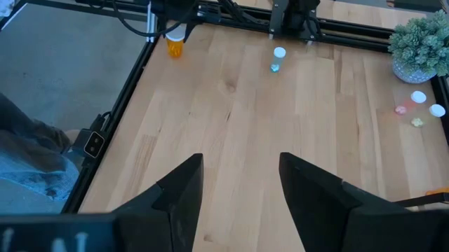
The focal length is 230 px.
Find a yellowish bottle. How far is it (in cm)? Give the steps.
Pixel: (175, 36)
Endpoints: (166, 39), (183, 41)
Apparent span = √((183 − 166)² + (41 − 39)²) = 17 px
Physical span ≈ 3.9 cm
Distance = focal length × physical span ÷ apparent span = 230 × 3.9 ÷ 17 = 52.8 cm
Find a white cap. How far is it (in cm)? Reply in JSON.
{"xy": [418, 97], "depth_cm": 46.8}
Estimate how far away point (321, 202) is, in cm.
7.4
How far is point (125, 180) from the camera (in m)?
0.444
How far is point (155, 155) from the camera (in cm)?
46.9
